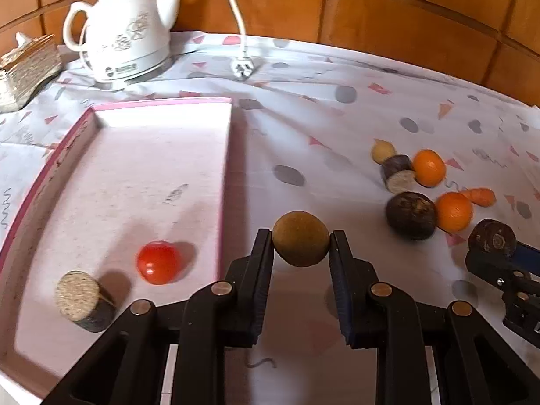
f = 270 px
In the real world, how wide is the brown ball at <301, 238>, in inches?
That'd be about 1.0 inches.

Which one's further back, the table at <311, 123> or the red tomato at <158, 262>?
The table is more distant.

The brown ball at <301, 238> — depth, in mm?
Roughly 108 millimetres.

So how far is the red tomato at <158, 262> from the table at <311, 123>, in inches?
That's roughly 8.7 inches.

